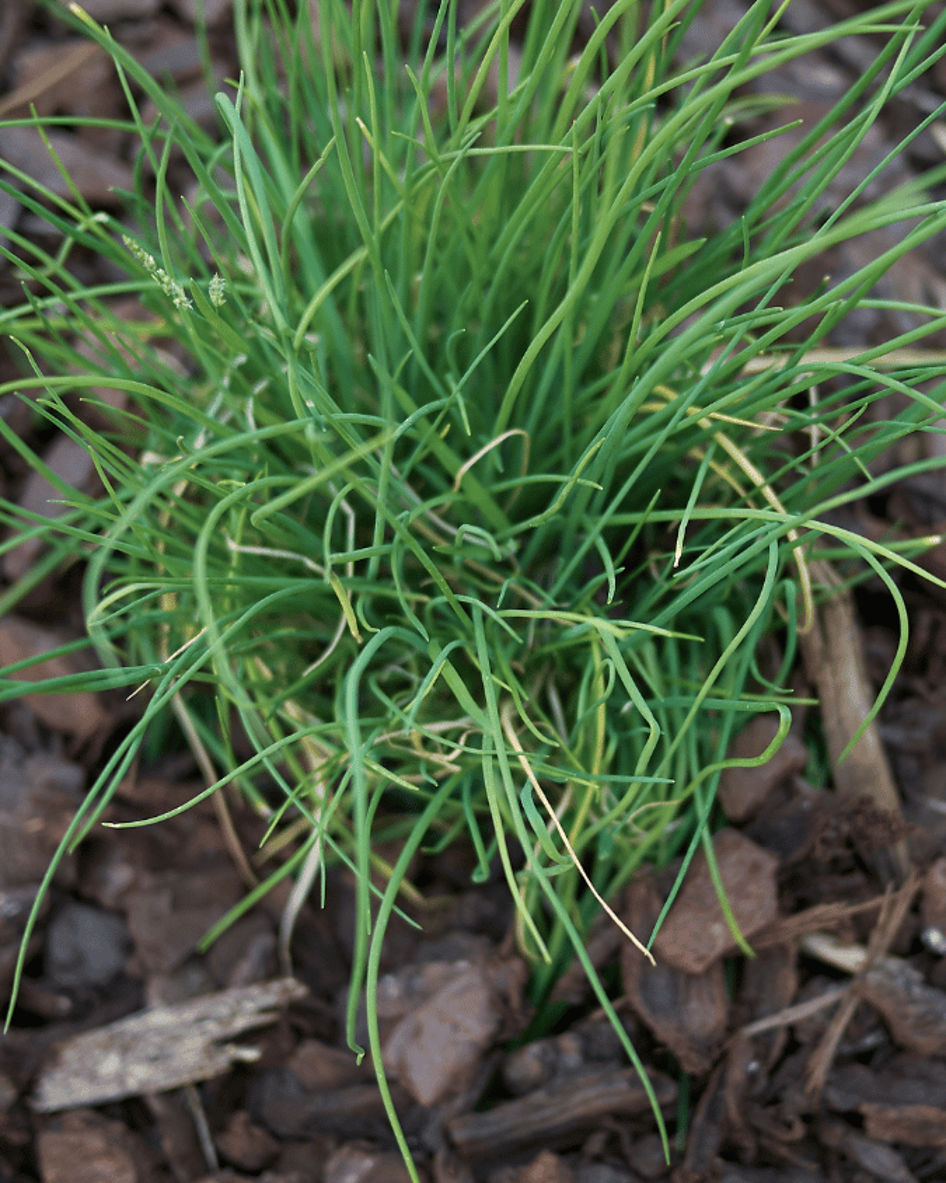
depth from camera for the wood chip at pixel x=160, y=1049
30.0 cm.
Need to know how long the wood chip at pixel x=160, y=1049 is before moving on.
7.2 cm.
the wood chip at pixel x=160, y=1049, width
2.0 cm.
